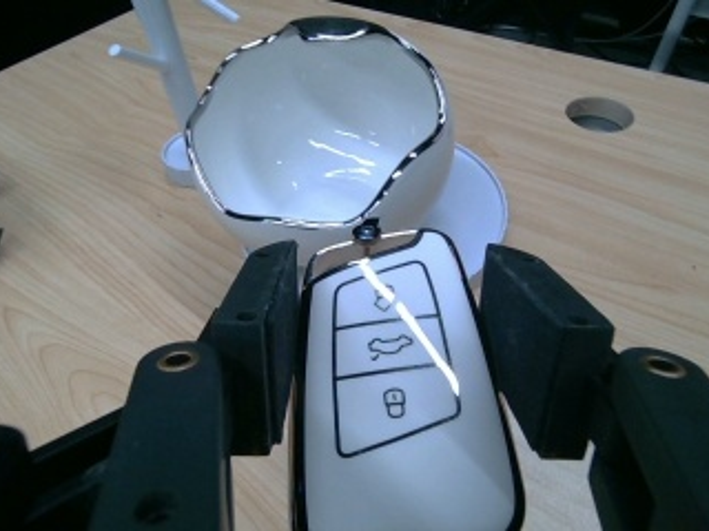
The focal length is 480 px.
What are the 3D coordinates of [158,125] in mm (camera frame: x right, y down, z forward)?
(-168, -121, 410)

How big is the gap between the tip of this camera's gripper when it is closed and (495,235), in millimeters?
185

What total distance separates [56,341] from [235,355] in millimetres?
250

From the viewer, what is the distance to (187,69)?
312 mm

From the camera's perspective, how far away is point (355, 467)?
8.2cm

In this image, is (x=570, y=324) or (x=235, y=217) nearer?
(x=570, y=324)

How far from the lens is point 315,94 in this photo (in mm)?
289

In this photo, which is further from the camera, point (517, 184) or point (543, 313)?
point (517, 184)

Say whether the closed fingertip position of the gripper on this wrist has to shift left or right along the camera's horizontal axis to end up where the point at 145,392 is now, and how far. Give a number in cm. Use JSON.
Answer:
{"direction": "left", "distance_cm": 3.5}

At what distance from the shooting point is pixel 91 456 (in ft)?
0.225

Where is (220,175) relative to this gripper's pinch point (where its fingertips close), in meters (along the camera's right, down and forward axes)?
(-0.081, -0.056, 0.150)

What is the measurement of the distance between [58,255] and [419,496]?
0.316 meters

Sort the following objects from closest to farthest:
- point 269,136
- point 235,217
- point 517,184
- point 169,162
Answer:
point 235,217 → point 269,136 → point 517,184 → point 169,162

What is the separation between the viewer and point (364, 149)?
29.2 centimetres

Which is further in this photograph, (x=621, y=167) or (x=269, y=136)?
(x=621, y=167)

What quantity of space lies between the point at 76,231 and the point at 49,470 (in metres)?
0.309

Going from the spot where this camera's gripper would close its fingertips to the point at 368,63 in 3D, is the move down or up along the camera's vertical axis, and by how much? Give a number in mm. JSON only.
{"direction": "up", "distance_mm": 115}

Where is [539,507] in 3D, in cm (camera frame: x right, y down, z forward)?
(7.6, 10.0, 19.8)

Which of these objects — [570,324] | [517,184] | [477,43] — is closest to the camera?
[570,324]

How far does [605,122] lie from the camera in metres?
0.392

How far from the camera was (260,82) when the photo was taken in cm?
27.2

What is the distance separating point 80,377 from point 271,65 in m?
0.198

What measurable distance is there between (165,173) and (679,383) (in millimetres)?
363

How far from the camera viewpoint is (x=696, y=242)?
11.22 inches

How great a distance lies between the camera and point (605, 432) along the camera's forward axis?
0.072 meters

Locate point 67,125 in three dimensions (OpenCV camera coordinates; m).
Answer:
(-0.253, -0.124, 0.420)

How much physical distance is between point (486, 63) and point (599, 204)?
0.650ft
